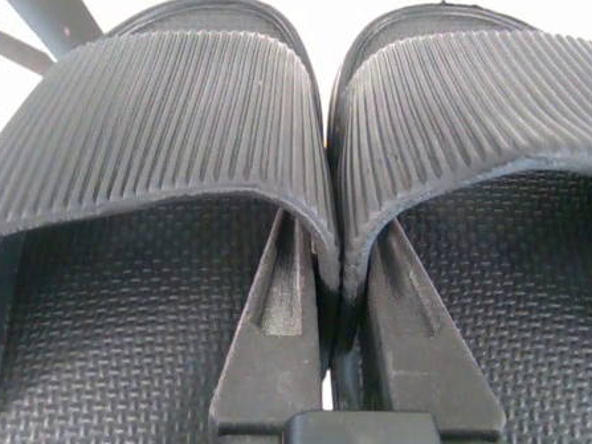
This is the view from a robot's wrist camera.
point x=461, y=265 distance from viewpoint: 0.12 m
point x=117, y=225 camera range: 0.12 m
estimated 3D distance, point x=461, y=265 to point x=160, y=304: 0.08 m
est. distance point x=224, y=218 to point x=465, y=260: 0.07 m
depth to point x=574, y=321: 0.11 m
